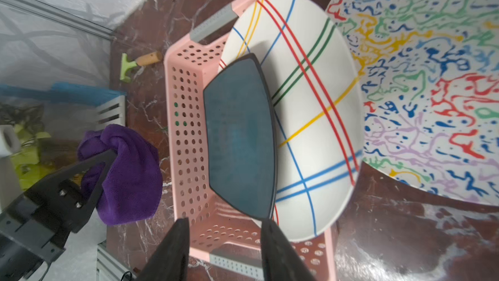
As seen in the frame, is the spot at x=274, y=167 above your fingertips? yes
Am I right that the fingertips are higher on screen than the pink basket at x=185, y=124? no
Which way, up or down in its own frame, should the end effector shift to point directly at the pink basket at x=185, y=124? down
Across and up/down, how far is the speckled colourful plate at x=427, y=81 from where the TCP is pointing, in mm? right by 191; up by 37
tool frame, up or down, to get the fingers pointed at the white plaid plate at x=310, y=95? up
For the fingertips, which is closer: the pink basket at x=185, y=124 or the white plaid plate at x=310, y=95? white plaid plate
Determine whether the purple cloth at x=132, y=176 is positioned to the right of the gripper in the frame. no
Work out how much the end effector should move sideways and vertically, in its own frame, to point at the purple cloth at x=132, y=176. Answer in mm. left by 128; down by 89
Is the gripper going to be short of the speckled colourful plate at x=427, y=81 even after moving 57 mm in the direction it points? yes
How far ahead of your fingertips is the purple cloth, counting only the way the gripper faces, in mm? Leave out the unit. 131
